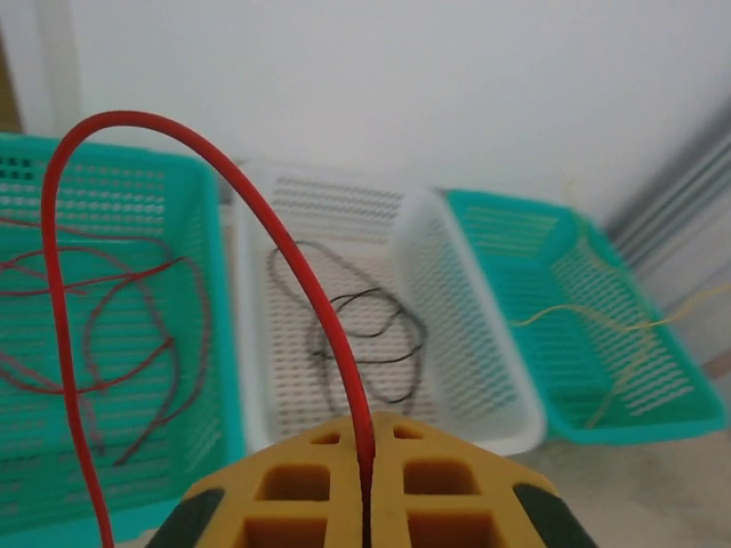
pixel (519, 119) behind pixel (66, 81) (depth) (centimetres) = 15
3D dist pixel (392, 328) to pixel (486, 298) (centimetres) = 12
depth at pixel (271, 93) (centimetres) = 55
